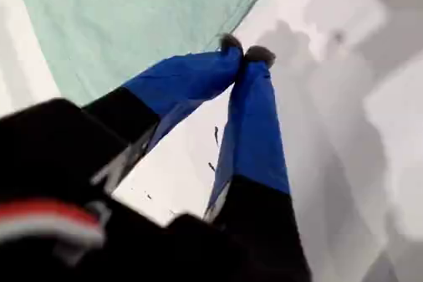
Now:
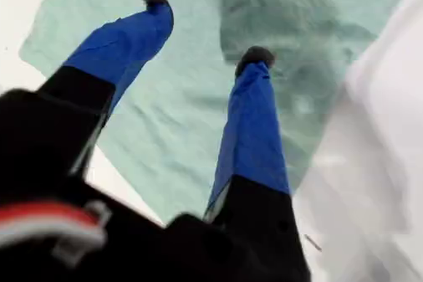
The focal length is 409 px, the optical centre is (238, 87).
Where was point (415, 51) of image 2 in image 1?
out of view
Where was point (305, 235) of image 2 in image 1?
hidden
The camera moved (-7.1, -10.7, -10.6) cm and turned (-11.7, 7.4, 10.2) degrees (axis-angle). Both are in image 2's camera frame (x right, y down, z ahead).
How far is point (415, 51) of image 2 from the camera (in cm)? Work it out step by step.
Match in image 1: out of view, so can't triangulate
Depth: about 21.9 cm
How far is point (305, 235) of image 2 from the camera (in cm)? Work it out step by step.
Match in image 1: hidden, so can't triangulate
Depth: about 30.1 cm
